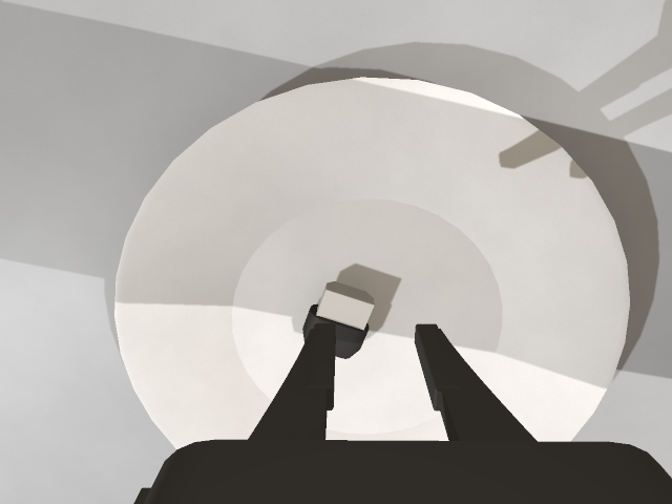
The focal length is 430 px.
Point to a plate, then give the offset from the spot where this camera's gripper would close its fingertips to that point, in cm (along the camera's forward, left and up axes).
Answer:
(387,229), offset (6.9, -1.2, 3.5)

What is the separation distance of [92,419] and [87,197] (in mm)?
134

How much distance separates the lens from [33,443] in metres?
0.26

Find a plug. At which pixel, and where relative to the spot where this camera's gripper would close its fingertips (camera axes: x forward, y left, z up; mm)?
(344, 315), offset (71, 8, -5)

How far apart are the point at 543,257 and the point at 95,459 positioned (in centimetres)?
27.7

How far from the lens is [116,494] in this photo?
271 mm

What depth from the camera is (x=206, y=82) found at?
181 millimetres

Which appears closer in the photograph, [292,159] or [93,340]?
[292,159]

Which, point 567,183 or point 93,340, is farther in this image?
point 93,340

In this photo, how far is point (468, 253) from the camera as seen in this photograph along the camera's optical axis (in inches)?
7.95

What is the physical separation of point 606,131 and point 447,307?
0.10 m

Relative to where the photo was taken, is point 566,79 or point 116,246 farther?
point 116,246

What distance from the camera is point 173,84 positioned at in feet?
0.60

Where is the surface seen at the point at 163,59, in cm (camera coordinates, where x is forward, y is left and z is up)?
(17.8, 7.1, 8.0)

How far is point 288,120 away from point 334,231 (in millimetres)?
55

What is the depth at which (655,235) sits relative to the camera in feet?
0.66

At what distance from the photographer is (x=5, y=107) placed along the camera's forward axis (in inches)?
7.35

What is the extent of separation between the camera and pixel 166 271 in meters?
0.20

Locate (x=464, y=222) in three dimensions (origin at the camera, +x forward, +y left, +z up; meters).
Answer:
(0.195, -0.058, 0.014)
